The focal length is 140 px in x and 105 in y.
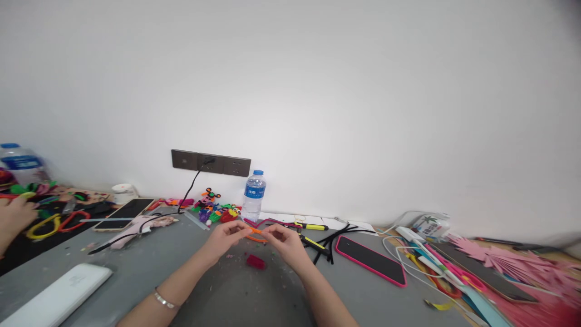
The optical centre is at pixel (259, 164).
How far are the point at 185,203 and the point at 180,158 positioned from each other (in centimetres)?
21.8

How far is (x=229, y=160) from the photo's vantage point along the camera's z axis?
44.8 cm

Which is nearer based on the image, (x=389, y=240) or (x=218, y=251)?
(x=218, y=251)

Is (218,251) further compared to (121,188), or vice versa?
(121,188)

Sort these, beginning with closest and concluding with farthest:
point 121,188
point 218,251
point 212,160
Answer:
point 218,251
point 212,160
point 121,188

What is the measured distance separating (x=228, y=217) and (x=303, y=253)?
248mm

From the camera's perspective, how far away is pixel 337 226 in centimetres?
49.0

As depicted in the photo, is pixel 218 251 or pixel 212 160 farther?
pixel 212 160

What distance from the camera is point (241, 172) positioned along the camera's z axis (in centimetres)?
46.5

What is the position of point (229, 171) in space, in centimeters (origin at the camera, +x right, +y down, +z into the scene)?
(-9.8, 3.2, 46.5)

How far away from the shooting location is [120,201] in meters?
0.505

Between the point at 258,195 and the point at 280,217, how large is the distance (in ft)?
0.561

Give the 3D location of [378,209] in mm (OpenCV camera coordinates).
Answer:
(533, 268, 634)

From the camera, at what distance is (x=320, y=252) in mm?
381

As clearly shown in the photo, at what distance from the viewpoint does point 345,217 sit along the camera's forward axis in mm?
553

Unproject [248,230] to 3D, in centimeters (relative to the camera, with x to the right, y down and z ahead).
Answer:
(-2.6, 20.0, 32.1)

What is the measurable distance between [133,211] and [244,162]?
1.742ft

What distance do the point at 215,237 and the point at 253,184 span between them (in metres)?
0.196

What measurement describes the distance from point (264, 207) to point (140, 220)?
39.4 centimetres

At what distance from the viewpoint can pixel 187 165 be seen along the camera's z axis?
47.2 centimetres

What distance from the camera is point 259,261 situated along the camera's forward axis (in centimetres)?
32.9

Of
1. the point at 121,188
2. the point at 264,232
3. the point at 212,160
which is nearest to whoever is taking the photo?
the point at 264,232

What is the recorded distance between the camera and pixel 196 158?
45.9 cm
